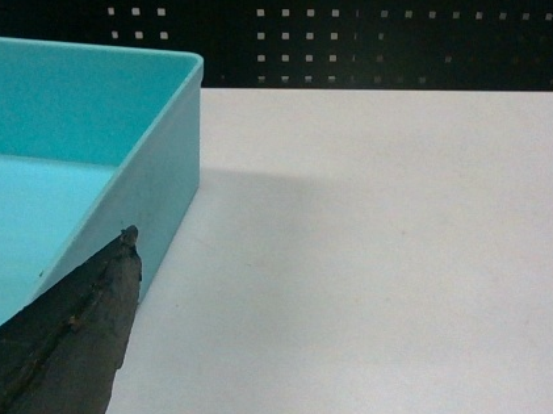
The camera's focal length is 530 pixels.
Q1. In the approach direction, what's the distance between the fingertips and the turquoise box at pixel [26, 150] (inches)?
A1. 10.6 in

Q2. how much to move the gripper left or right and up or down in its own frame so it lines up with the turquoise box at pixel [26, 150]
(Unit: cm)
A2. 23.4 cm to the left and 14.5 cm down

